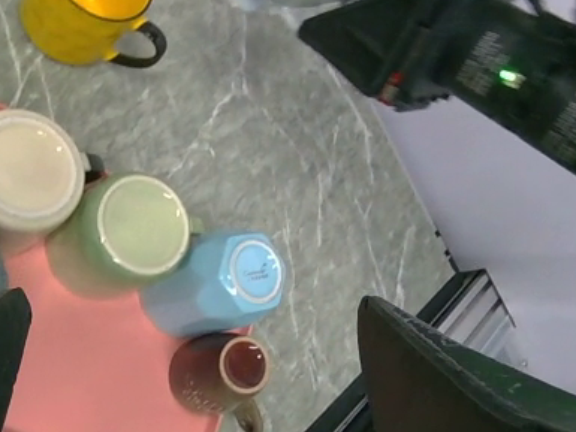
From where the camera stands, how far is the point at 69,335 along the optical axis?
43.6cm

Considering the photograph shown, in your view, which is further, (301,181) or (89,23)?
(301,181)

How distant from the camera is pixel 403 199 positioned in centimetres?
75.1

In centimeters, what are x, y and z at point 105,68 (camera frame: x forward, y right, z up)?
(51.6, -16.5, 13.4)

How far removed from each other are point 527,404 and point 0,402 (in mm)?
106

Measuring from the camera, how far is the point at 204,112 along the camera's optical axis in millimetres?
578

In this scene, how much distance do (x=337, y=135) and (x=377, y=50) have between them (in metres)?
0.332

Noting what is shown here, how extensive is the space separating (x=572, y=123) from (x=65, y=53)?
0.375m

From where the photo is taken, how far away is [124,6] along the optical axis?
1.575 ft

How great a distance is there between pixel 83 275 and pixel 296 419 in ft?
0.875

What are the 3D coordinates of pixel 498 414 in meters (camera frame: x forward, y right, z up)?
(0.079, 0.027, -0.026)

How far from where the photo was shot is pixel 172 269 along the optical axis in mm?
412

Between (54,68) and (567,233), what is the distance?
60.5 centimetres

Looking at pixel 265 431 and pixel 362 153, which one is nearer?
pixel 265 431

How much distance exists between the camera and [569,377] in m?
0.821

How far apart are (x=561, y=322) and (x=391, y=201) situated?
27.9 cm

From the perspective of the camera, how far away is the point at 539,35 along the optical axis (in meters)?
0.320

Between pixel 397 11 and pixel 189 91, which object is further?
pixel 189 91

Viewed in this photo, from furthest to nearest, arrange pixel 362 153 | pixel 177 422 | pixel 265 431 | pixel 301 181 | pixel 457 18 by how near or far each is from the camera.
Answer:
pixel 362 153 → pixel 301 181 → pixel 265 431 → pixel 177 422 → pixel 457 18

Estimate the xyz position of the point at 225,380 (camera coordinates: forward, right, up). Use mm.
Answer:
(416, -45, -118)

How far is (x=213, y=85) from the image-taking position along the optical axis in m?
0.594

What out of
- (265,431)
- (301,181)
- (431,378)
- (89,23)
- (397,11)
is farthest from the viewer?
(301,181)

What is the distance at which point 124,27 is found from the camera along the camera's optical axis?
448 millimetres
